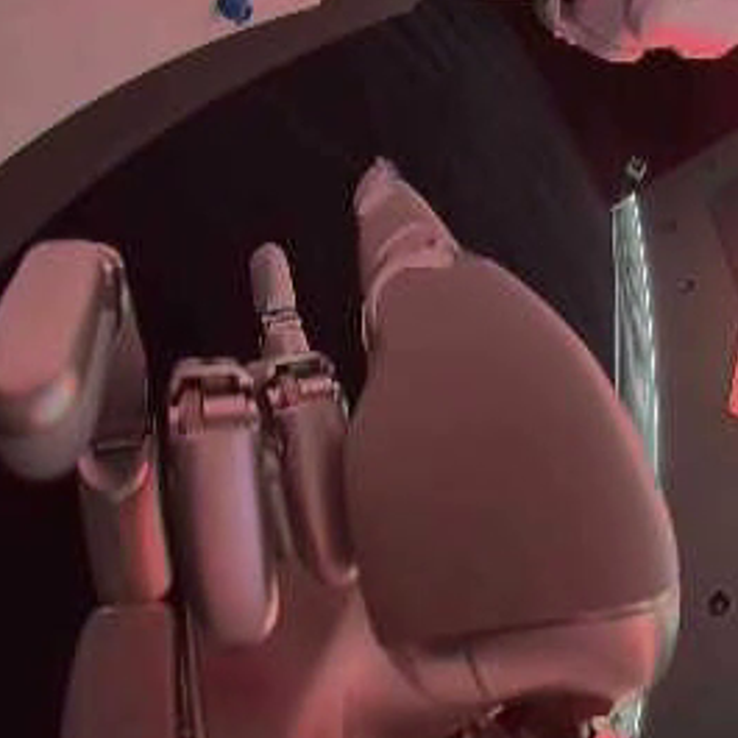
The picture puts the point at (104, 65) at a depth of 16.0 cm.
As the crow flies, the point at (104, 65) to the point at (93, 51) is 1.6 cm.
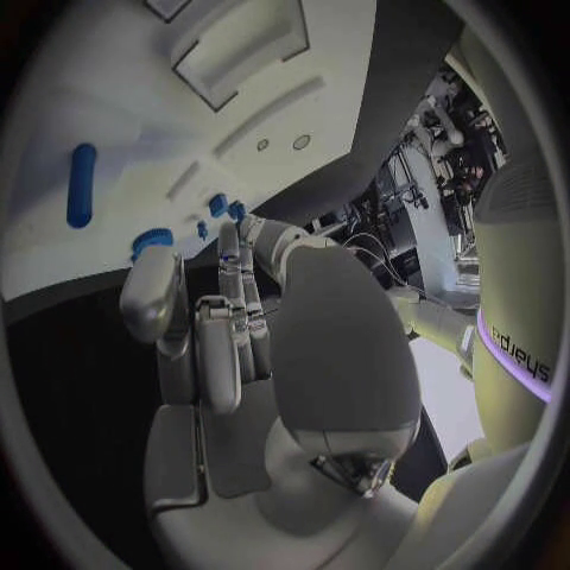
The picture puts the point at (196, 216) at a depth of 20.6 cm.
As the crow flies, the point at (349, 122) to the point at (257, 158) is 12.8 cm.
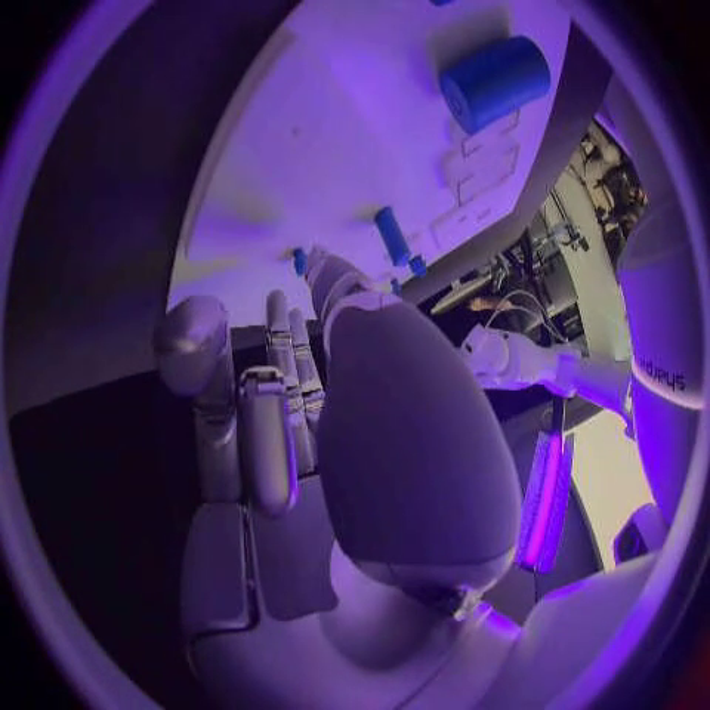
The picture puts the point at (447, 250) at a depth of 32.8 cm.
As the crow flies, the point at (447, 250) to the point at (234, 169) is 36.1 cm.
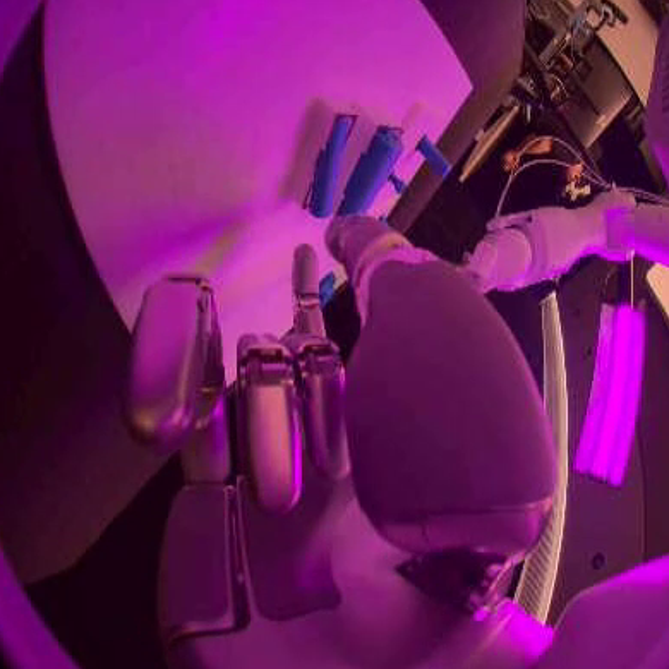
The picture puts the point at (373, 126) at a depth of 11.3 cm.
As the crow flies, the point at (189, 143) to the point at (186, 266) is 5.8 cm.
